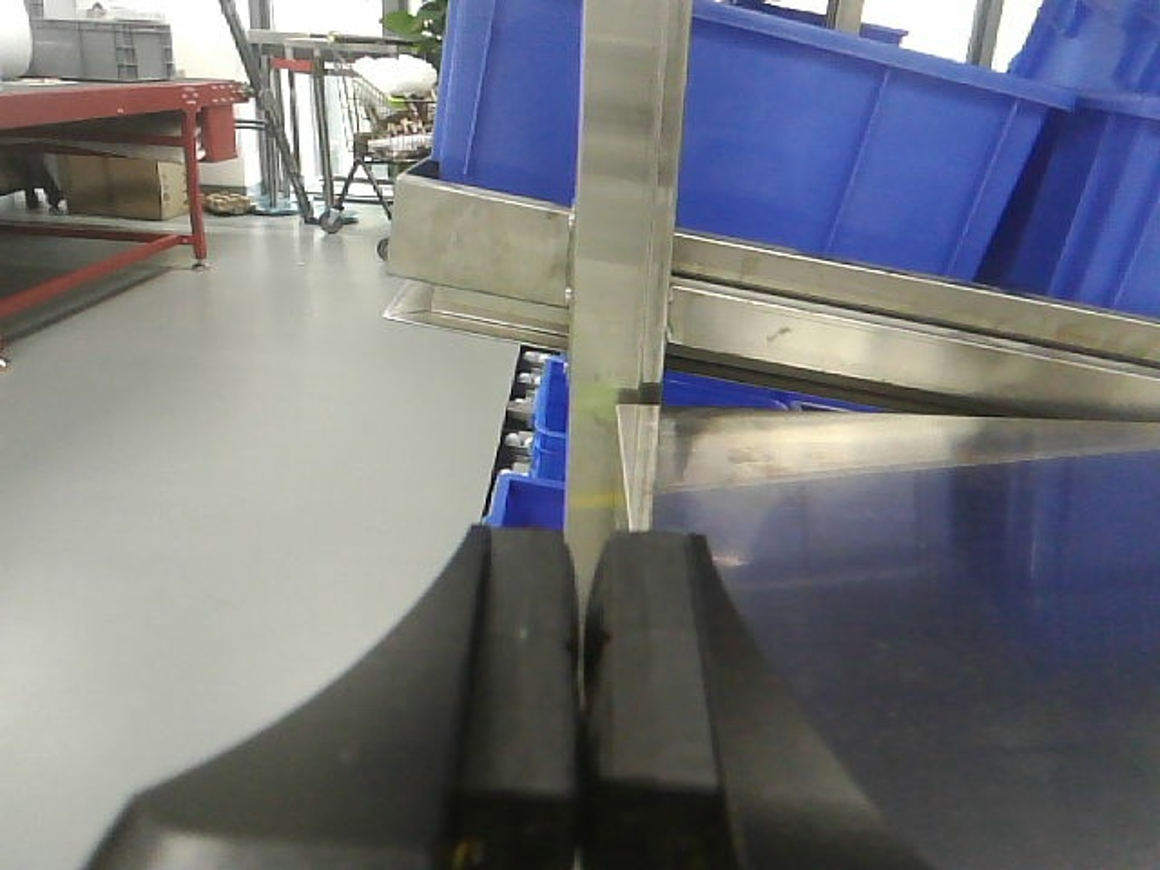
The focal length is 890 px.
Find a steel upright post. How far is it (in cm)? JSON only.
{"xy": [626, 218], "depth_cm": 54.5}
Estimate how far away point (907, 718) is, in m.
0.296
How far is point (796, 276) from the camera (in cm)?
60.7
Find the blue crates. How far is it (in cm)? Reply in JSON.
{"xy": [816, 127], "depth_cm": 66.3}
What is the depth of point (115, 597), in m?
1.543
